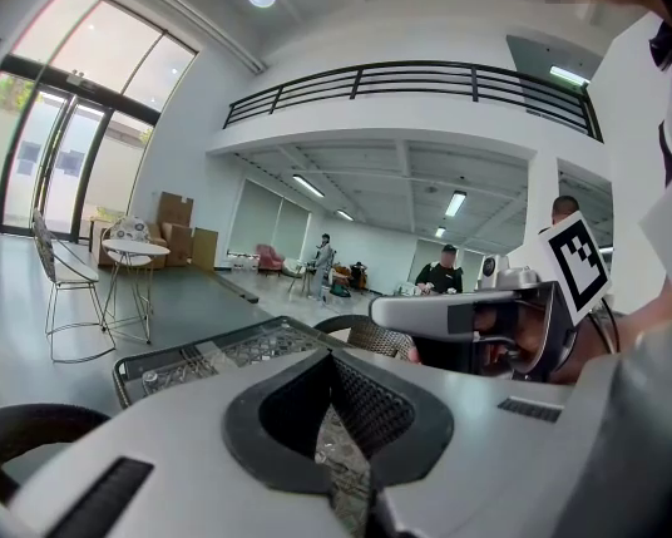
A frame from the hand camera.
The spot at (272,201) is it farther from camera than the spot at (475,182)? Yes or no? Yes.
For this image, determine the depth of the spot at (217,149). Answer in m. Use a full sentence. Seen from the camera, the spot at (217,149) lies at a depth of 2.68 m.
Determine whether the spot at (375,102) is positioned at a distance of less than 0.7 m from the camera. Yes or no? No.
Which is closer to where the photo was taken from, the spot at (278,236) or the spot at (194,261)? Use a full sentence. Depth-wise, of the spot at (278,236) and the spot at (194,261), the nearer is the spot at (194,261).
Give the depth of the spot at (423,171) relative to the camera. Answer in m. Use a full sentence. The spot at (423,171) is at a depth of 2.49 m.
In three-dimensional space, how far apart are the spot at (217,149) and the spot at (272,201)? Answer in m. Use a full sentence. Measured point to point, the spot at (217,149) and the spot at (272,201) are 2.07 m apart.
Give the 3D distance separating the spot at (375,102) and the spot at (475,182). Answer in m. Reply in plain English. Straight-line distance, the spot at (375,102) to the spot at (475,182): 1.86 m.
